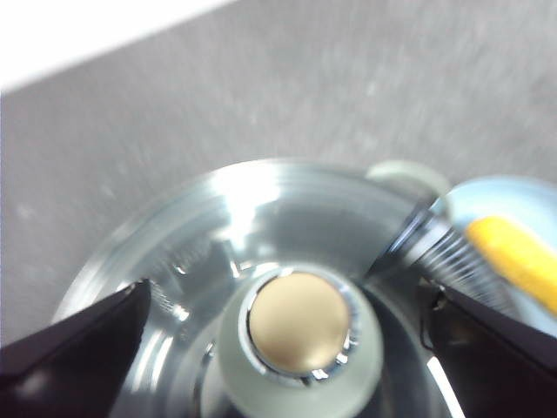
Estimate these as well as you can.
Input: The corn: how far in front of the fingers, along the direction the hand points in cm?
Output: The corn: 19.1 centimeters.
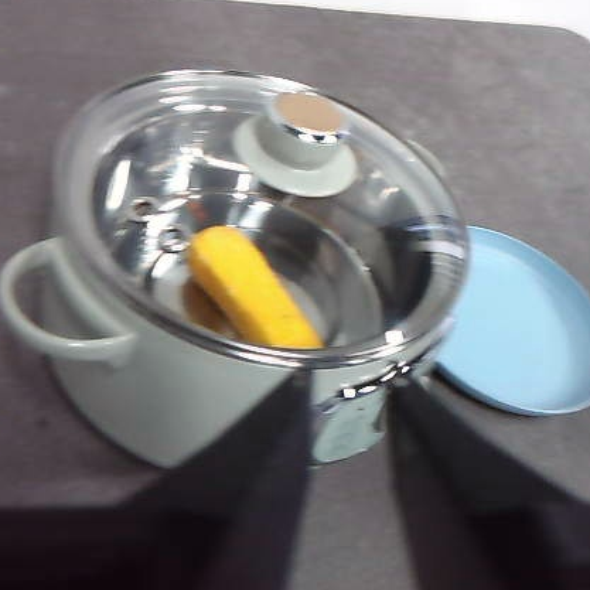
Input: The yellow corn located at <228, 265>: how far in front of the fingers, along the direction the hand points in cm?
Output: The yellow corn located at <228, 265>: 25.4 centimeters.
